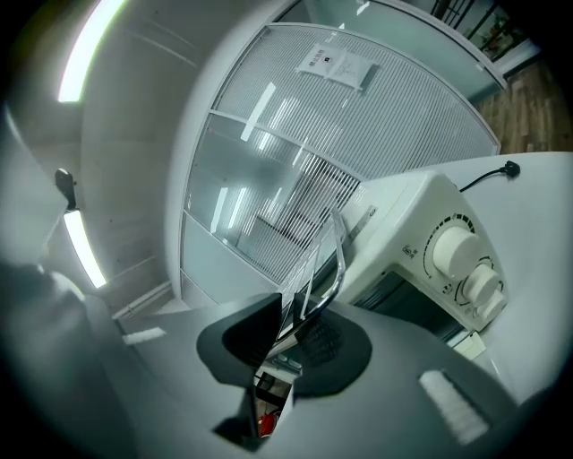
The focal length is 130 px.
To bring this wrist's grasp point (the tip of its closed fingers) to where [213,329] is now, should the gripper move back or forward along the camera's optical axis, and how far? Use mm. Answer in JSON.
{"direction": "back", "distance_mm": 58}

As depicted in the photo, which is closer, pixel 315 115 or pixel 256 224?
pixel 315 115

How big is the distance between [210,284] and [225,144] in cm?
160.8

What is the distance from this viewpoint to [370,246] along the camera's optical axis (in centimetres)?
8.9

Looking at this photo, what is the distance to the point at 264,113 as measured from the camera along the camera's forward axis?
783mm

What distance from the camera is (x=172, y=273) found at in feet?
6.295

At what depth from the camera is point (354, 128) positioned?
0.645 meters

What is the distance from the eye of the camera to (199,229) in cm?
131.5

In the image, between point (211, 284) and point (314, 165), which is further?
point (211, 284)

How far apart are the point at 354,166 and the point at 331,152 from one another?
0.512 ft

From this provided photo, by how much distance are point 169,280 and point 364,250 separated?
3288 mm

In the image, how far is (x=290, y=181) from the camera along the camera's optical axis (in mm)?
875

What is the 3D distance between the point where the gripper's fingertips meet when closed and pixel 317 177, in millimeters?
817

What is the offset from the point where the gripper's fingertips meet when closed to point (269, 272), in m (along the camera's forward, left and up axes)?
(1.061, 0.168, -0.360)

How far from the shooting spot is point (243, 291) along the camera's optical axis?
52.49 inches

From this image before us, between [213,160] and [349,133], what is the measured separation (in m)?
1.086

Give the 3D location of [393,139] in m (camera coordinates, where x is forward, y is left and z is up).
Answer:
(0.581, -0.609, 0.508)

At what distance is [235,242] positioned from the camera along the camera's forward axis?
1.195 m

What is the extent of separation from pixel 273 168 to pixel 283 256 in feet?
2.215

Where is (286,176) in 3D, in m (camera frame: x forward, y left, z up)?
(0.872, 0.011, 0.341)

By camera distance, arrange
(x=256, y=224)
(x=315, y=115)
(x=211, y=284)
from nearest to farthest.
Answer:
(x=315, y=115) < (x=256, y=224) < (x=211, y=284)

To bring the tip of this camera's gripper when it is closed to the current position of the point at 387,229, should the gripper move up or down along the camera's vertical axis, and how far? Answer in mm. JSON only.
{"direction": "up", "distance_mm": 51}

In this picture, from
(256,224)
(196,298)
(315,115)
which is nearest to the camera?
(315,115)

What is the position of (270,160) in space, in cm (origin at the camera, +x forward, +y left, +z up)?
(87.4, 12.3, 46.4)

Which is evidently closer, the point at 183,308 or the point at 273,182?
the point at 273,182

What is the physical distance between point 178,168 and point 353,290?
6.038ft

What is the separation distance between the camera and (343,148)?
0.702 meters
